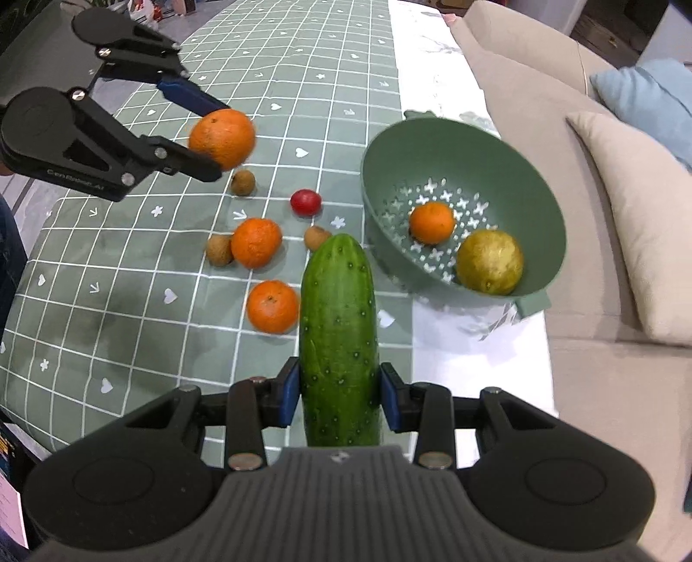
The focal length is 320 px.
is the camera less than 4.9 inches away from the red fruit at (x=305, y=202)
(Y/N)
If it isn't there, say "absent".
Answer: N
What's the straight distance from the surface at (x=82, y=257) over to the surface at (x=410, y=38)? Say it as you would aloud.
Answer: twenty-eight inches
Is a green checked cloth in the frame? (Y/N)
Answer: Y
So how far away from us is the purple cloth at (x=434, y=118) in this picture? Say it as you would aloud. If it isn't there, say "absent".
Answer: absent
